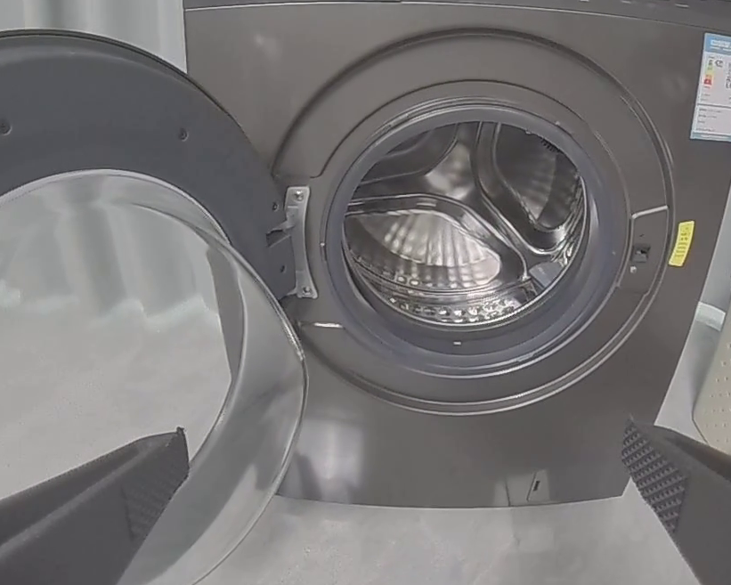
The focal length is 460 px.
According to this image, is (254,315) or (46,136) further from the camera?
(254,315)

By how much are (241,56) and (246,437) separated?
14.03 inches

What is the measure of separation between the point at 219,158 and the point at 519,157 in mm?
526

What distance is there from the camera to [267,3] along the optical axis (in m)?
0.37

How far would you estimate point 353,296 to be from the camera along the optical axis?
0.54 metres

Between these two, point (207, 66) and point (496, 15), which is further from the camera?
point (207, 66)

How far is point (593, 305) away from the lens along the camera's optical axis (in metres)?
0.51

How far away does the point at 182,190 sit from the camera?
0.33 m

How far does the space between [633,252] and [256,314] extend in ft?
1.34

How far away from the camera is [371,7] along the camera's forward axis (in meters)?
0.37

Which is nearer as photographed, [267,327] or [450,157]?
[267,327]

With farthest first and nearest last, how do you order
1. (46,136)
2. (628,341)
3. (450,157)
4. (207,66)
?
(450,157), (628,341), (207,66), (46,136)

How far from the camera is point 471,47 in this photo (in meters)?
0.39

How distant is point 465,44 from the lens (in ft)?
1.26

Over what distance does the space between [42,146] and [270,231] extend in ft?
0.81

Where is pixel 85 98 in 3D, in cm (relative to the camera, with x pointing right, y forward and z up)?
(-17.1, 23.9, 11.0)

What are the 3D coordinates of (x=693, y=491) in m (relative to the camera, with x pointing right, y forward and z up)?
(0.062, 0.076, -0.042)

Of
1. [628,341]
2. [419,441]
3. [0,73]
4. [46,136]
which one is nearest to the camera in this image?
[0,73]

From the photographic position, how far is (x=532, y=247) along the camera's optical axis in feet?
2.60

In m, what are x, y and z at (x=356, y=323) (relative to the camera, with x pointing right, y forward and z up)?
(-0.011, 0.555, -0.037)

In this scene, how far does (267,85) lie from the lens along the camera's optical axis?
0.42 metres

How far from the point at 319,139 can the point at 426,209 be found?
0.37 metres

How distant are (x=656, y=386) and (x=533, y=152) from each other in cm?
40.1
